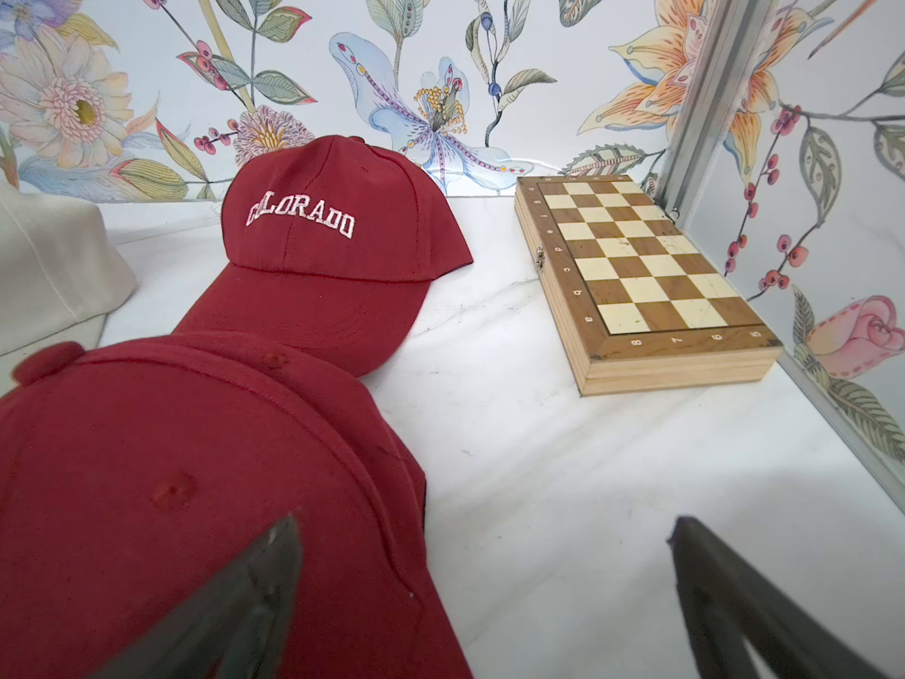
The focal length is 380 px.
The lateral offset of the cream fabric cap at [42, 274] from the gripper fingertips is 27.2 centimetres left.
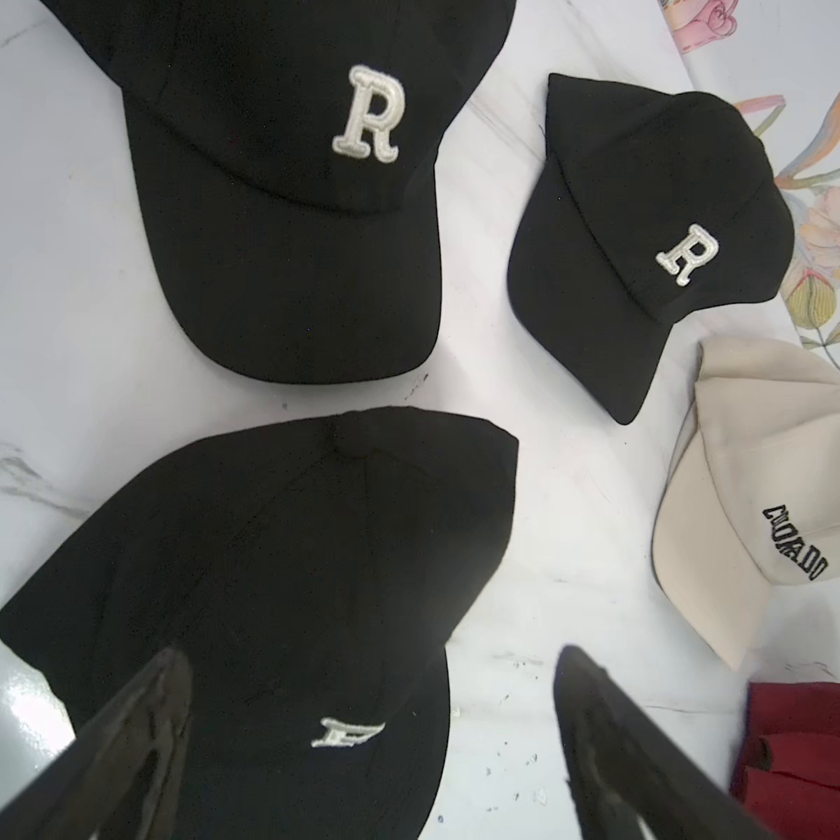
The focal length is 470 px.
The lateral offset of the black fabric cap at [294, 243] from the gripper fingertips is 3.8 centimetres left.
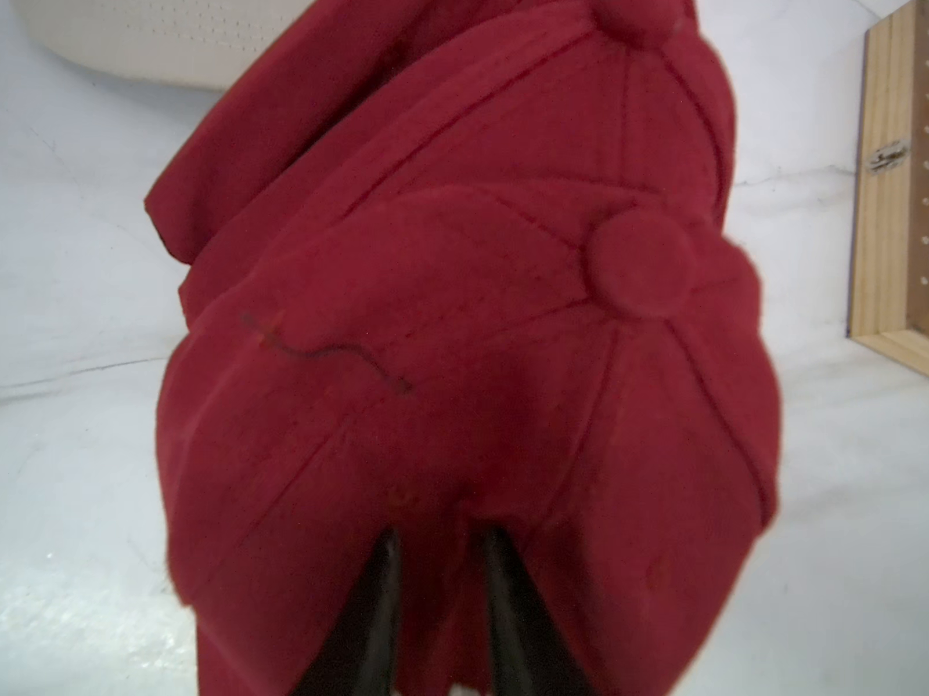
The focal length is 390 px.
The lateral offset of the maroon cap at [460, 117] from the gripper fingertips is 0.3 centimetres right.
